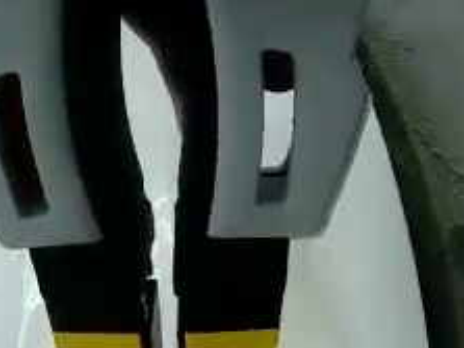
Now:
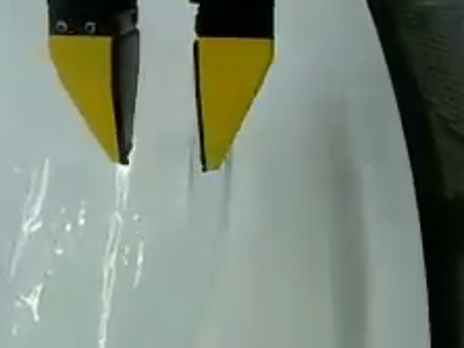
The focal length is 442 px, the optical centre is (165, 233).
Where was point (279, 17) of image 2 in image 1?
hidden
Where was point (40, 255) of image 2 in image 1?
[46, 329]
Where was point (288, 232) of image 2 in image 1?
[290, 310]
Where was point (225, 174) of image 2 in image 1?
hidden
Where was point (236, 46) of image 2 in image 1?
moved
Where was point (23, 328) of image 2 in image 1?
out of view
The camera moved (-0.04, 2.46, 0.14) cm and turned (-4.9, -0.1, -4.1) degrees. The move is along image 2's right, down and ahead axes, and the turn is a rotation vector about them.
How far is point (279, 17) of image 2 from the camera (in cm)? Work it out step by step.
Match in image 1: hidden, so can't triangulate
Depth by eye: about 25.8 cm
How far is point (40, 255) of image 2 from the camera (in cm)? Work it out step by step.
Match in image 1: (46, 329)
Lens distortion: too large to triangulate
Depth by eye: about 29.7 cm
